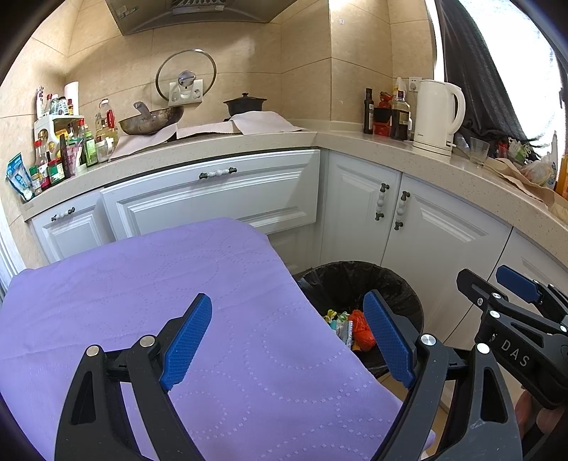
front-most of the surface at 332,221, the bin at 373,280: bin at 373,280
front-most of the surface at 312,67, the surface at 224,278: surface at 224,278
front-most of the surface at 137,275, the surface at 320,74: surface at 137,275
